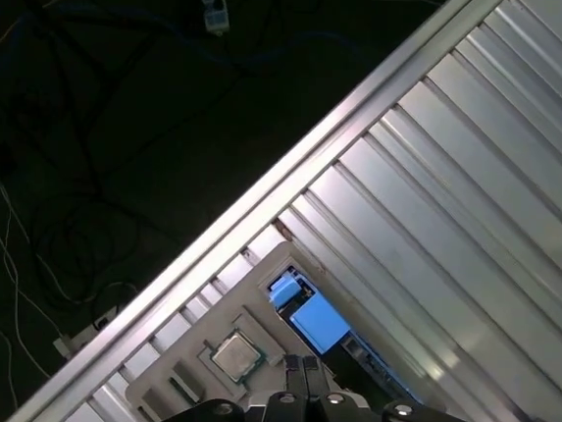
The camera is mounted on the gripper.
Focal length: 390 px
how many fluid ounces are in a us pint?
16 fluid ounces
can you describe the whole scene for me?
a ribbed silver metal surface runs diagonally across the view, with a grey tray on it holding a square computer chip and a blue and black part. a dark gripper pokes in from the bottom edge. past the metal edge, the floor is very dark with some loose cables on it.
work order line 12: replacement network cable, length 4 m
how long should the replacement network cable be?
the replacement network cable should be 4 m long.
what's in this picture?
a grey tray holding a cpu and a blue and black part sits on a ribbed metal surface, with a gripper at the bottom edge.
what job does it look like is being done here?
it looks like a gripper is being used to handle computer parts in a tray.
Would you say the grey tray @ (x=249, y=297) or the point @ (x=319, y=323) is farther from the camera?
the grey tray
